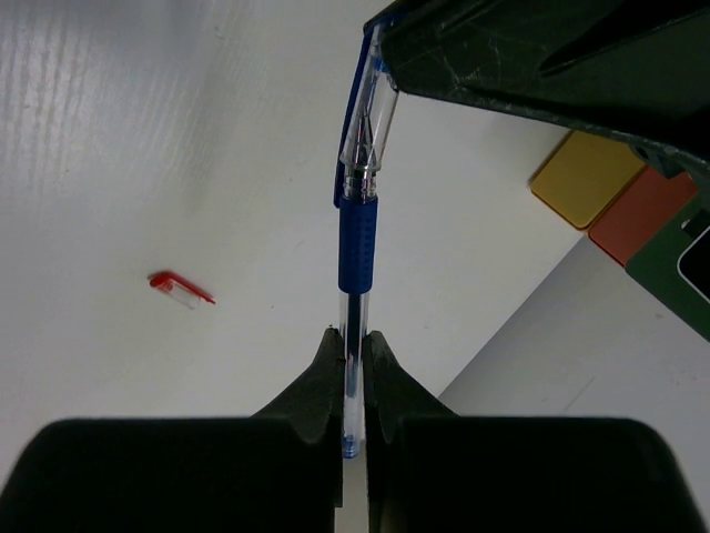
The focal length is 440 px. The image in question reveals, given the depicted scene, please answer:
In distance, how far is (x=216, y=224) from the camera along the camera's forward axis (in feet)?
0.874

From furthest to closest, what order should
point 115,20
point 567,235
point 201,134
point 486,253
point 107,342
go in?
point 567,235 → point 486,253 → point 107,342 → point 201,134 → point 115,20

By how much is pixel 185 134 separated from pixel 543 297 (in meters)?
0.645

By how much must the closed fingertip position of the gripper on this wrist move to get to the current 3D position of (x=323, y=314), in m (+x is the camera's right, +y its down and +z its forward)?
(-0.033, 0.017, 0.248)

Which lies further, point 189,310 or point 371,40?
point 189,310

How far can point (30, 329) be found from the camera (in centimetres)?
24.6

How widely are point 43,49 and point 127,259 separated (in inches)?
4.51

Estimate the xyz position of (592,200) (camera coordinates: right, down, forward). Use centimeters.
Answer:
(20.2, -6.3, 38.1)

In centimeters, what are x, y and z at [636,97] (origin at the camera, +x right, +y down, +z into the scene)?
(6.2, -4.0, 9.8)

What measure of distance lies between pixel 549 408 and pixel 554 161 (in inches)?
18.20

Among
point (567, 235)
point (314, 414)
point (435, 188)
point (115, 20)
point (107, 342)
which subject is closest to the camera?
point (314, 414)

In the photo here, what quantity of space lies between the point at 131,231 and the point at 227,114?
0.084m

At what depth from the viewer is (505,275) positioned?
0.565 m

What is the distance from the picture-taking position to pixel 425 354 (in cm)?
60.7

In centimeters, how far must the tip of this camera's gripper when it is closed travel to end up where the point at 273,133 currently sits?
14.5

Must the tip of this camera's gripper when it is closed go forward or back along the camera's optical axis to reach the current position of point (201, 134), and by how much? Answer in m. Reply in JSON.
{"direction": "forward", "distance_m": 0.073}

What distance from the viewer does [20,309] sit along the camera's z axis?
9.20 inches

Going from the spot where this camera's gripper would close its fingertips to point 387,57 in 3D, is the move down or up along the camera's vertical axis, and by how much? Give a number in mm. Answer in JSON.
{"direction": "up", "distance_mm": 67}

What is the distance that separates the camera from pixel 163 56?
0.189 meters

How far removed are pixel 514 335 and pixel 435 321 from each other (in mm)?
275

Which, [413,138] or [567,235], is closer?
[413,138]

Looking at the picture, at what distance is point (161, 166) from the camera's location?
0.222 meters

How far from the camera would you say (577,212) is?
1.277 ft

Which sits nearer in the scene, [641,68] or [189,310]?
[641,68]

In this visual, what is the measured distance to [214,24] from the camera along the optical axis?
7.51 inches

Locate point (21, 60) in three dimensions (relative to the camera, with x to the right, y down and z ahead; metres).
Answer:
(-0.130, -0.080, 0.165)

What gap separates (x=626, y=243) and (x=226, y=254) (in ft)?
1.044
